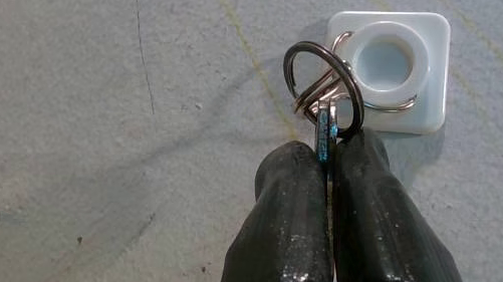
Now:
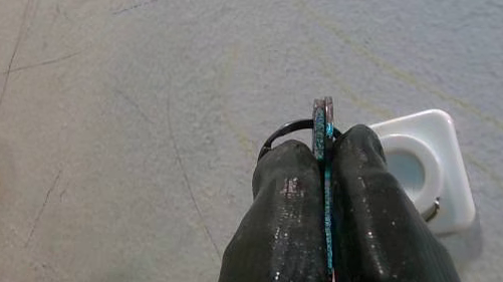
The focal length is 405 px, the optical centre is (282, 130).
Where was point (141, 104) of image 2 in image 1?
out of view
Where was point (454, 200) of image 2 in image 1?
[429, 104]
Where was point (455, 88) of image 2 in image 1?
[462, 1]
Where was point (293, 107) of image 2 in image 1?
out of view
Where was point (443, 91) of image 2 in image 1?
[450, 1]
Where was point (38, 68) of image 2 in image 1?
out of view
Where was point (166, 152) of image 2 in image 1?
out of view
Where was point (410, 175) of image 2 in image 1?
[396, 67]
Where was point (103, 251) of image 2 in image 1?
[1, 73]
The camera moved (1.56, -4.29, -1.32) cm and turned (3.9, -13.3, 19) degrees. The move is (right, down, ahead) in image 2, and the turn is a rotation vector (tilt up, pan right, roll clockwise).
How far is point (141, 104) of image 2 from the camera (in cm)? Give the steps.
Match in image 1: out of view, so can't triangulate
Depth by eye ≈ 21.5 cm
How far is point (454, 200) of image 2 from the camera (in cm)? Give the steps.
Match in image 1: (429, 104)
Lens distortion: small
With the camera's turn undone = (429, 104) rotated by (-3.9, 13.3, -19) degrees = (530, 62)
Shift in y = 62 - 200 = -138 px
Pixels from centre = 62 - 130 = -68 px
Depth = (focal length × move down - pixels from centre × move ahead) / shift = (405 × (-4.29) - (-68) × (-1.32)) / (-138) = (-1737.45 - 89.76) / (-138) = -1827.21 / (-138) = 13.2 cm
